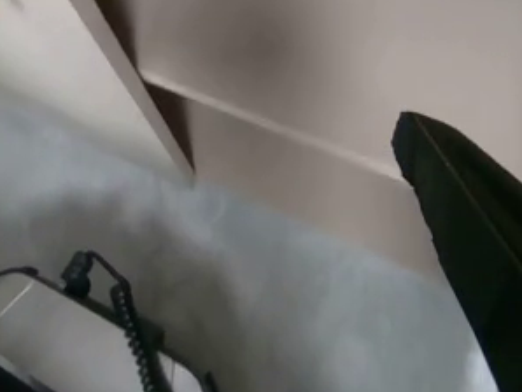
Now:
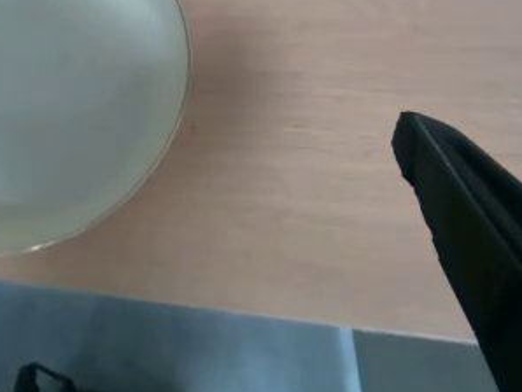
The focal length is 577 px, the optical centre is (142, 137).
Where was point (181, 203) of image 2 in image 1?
out of view
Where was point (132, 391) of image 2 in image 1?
[190, 329]
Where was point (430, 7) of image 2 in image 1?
out of view
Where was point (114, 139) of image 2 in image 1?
out of view
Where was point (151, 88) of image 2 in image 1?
out of view
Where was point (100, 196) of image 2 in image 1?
out of view
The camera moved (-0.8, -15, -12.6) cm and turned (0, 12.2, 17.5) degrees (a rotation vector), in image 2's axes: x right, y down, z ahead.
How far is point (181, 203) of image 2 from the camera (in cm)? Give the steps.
Match in image 1: out of view, so can't triangulate
Depth ≈ 20.2 cm
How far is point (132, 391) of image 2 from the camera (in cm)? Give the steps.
Match in image 1: (190, 329)
Lens distortion: small
Without the rotation = (190, 329) rotated by (0, -12.2, -17.5) degrees = (124, 323)
Disparity in y = 323 - 391 = -68 px
Pixels from centre = 323 - 137 = 186 px
Depth = (focal length × move down - pixels from centre × move ahead) / disparity = (577 × (-15) - 186 × (-12.6)) / (-68) = (-8655 - (-2343.6)) / (-68) = -6311.4 / (-68) = 92.8 cm
